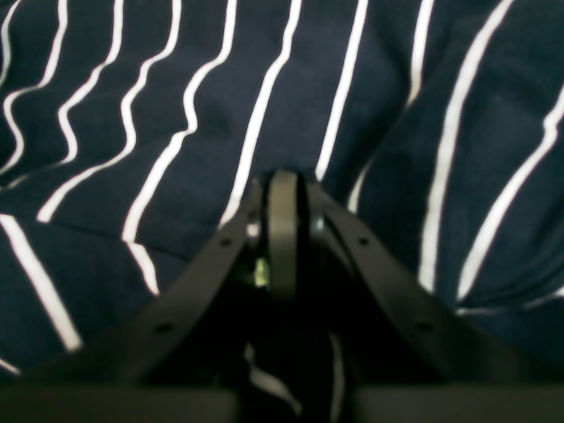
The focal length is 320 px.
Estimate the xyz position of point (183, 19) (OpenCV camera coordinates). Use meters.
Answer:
(-0.040, -0.079, 0.134)

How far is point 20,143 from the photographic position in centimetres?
14.3

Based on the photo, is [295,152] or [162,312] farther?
[295,152]

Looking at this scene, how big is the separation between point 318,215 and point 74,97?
122 millimetres

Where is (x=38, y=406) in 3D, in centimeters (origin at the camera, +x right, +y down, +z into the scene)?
(-3.0, 2.4, 4.1)

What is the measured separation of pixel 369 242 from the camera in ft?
0.26

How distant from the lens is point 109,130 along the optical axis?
0.437ft

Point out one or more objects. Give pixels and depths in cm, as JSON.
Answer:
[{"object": "t-shirt", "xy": [184, 117], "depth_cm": 12.7}]

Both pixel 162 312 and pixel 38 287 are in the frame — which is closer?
pixel 162 312

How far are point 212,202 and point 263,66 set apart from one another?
0.187ft

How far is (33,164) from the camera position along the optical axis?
14.1 centimetres

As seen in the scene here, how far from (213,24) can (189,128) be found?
1.77 inches

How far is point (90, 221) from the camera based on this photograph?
0.368 ft

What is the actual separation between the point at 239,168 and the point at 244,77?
0.122 ft

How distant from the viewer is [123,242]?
4.34 inches

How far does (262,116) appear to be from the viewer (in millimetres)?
120

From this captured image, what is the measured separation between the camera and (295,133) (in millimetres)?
117
